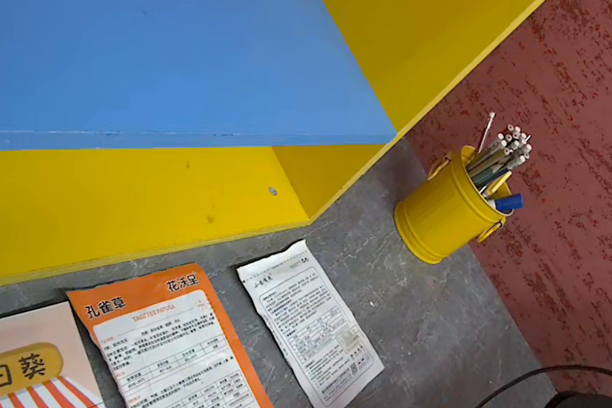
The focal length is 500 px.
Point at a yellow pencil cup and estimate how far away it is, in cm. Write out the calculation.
Pixel: (444, 214)
Edges: (398, 230), (477, 191)
Span in the image = sqrt((477 - 398)^2 + (230 - 191)^2) = 88 px
Real span ≈ 10.9 cm
Distance = focal length * real span / span in the image = 500 * 10.9 / 88 = 61.9 cm
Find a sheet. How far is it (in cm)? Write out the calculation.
Pixel: (330, 354)
Edges: (270, 257), (354, 395)
Span in the image = sqrt((354 - 270)^2 + (395 - 257)^2) = 162 px
Real span ≈ 14.3 cm
Distance = focal length * real span / span in the image = 500 * 14.3 / 162 = 44.1 cm
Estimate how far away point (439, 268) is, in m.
0.66
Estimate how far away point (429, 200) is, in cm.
60.7
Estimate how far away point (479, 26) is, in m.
0.38
